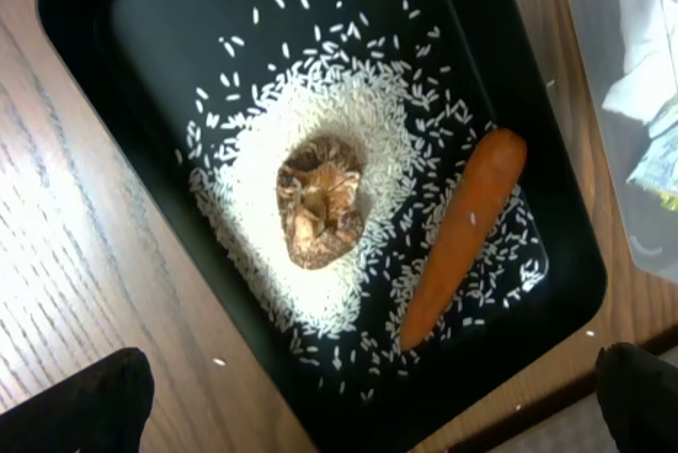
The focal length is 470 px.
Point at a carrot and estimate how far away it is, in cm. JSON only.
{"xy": [496, 160], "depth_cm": 25.1}
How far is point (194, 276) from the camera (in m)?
0.240
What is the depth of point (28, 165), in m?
0.209
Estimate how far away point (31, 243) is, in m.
0.216
